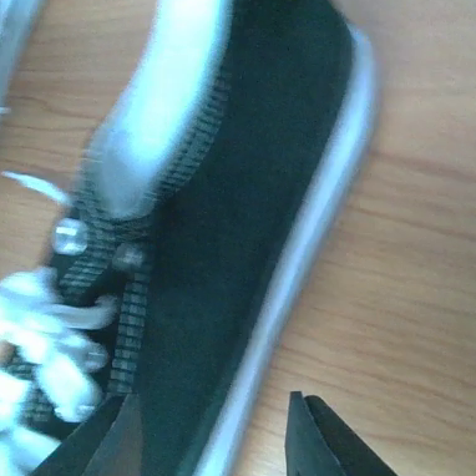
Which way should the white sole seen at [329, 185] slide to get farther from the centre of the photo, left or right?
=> right
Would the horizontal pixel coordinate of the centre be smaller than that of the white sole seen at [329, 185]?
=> yes
